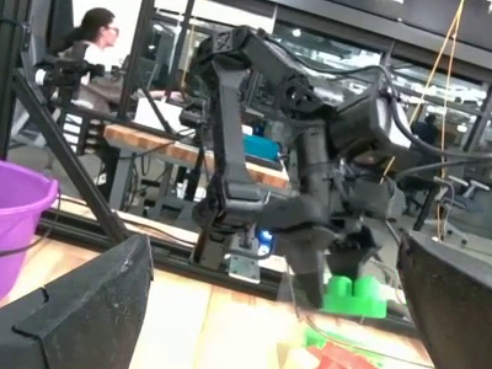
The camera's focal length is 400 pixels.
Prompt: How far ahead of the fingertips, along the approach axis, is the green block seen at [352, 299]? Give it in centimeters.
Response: 26.8

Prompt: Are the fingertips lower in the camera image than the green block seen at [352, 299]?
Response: no

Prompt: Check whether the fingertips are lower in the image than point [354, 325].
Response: no

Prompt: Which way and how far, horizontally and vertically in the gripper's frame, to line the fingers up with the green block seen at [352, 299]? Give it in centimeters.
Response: 10.6 right; 21.3 down

